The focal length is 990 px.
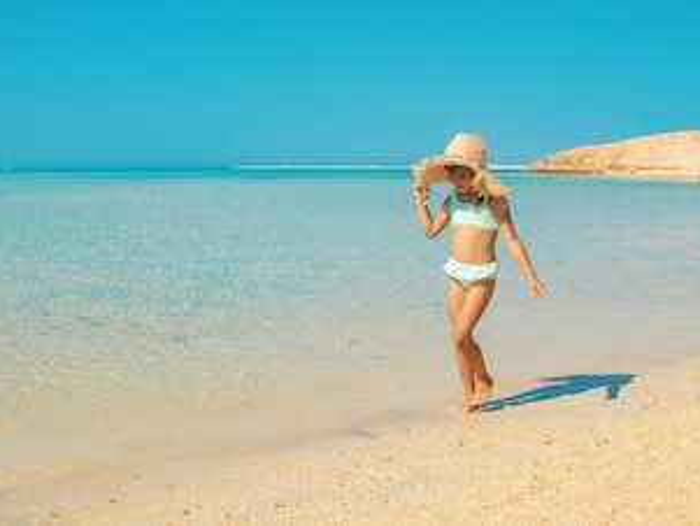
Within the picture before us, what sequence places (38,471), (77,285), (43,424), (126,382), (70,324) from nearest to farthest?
(38,471) → (43,424) → (126,382) → (70,324) → (77,285)

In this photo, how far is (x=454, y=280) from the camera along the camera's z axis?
632 centimetres

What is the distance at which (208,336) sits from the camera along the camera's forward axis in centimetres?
912

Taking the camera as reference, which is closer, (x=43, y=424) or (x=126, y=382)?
(x=43, y=424)

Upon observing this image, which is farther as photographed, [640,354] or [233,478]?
[640,354]

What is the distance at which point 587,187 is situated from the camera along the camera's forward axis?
5837 cm

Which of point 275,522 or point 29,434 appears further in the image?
point 29,434

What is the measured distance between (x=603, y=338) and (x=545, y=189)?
45.9m

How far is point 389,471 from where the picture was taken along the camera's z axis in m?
5.09

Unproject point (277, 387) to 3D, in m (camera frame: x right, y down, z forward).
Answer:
(-0.53, 0.91, 7.27)

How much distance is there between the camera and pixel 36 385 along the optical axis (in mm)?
7167

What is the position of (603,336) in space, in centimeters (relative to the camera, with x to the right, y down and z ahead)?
(234, 68, 947)

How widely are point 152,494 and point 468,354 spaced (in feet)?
7.75

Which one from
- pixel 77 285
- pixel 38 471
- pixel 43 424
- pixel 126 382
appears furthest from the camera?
pixel 77 285

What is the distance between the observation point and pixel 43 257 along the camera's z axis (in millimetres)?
15998

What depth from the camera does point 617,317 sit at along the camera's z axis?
1056 cm

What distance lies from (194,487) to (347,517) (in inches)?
38.4

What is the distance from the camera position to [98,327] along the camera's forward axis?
9.50m

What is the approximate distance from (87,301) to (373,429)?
596 centimetres

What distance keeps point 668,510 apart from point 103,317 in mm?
6971

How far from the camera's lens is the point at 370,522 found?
4.28m

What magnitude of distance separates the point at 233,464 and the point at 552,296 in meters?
7.35

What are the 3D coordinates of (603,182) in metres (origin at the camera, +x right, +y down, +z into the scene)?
(17.13, -5.46, 69.34)
